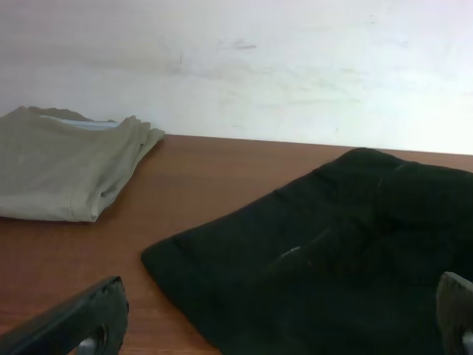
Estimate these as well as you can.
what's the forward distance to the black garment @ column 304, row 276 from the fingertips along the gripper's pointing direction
7.1 inches
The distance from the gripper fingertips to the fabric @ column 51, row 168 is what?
16.7 inches
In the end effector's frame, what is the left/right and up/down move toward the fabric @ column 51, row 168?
left by 11.5 inches, down by 3.6 inches
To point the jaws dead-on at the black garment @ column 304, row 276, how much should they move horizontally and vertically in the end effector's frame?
right by 0.8 inches, down by 6.4 inches
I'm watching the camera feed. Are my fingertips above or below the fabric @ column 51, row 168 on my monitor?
below
